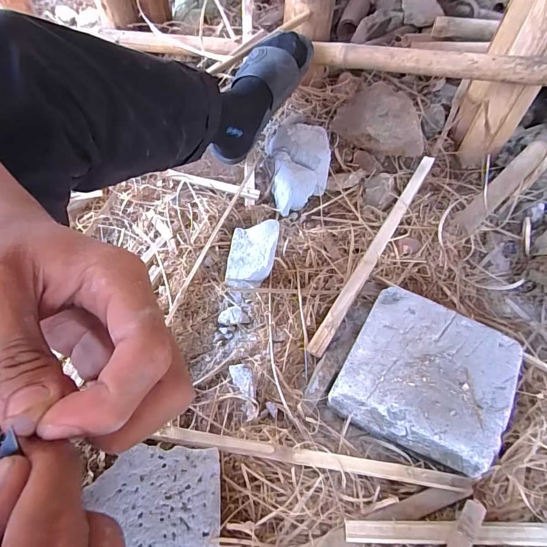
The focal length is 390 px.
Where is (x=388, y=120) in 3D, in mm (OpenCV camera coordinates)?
(237, -318, 838)

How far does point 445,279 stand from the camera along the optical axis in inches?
28.54

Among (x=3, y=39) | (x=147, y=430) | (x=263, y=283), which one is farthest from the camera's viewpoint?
(x=263, y=283)

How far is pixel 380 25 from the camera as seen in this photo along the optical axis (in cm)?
119.0

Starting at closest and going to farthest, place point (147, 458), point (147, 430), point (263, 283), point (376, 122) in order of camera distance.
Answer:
point (147, 430), point (147, 458), point (263, 283), point (376, 122)

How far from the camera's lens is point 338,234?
0.747 m

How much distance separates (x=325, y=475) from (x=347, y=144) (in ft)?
2.231

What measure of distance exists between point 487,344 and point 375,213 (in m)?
0.334

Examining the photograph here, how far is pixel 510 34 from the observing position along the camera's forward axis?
792mm

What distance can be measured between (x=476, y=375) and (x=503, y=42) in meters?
0.673

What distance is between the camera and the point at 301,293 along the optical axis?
2.161ft

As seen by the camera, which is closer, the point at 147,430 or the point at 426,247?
the point at 147,430

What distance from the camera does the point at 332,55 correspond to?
786mm

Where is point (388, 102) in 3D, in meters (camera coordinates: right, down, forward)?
(0.239, -0.358, 0.844)

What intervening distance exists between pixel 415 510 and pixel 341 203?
1.771 feet

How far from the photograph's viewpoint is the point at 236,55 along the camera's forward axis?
2.582 ft

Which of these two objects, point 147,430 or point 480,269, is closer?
point 147,430

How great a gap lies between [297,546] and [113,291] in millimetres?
433

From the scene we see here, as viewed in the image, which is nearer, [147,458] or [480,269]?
[147,458]

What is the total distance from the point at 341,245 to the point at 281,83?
0.321 meters

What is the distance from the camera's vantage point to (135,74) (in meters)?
0.426

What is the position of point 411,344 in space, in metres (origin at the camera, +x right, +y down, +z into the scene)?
(0.188, 0.099, 0.546)

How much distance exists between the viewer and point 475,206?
2.450 ft
